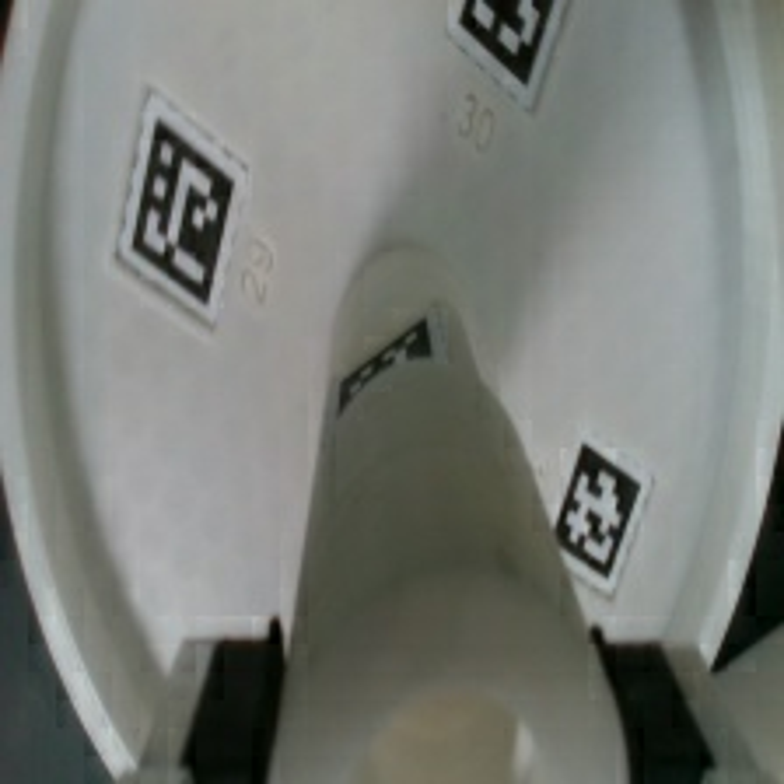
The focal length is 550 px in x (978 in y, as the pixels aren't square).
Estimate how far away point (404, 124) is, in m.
0.14
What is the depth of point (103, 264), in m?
0.14
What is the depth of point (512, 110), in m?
0.14
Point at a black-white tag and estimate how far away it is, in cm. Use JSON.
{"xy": [187, 197], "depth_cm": 14.2}
